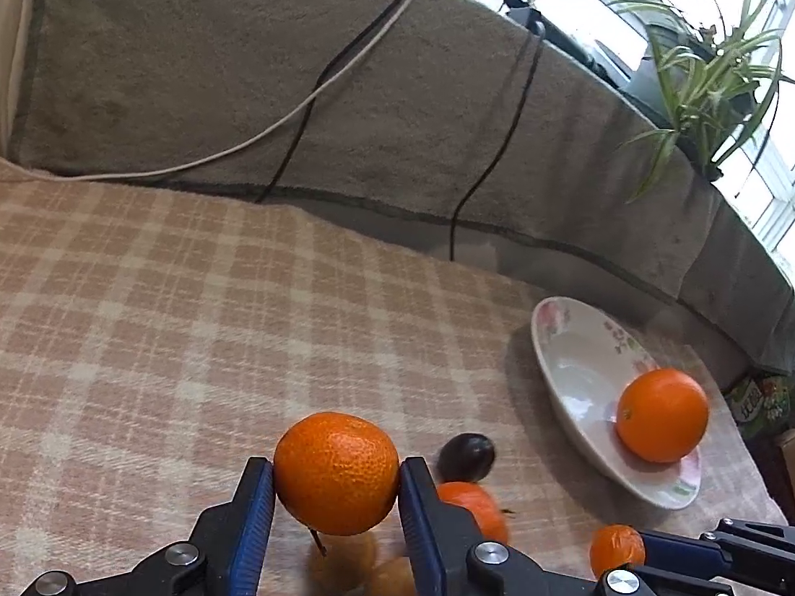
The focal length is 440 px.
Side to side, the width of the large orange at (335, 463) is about 3 centimetres.
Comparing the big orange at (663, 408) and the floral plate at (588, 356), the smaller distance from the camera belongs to the big orange.
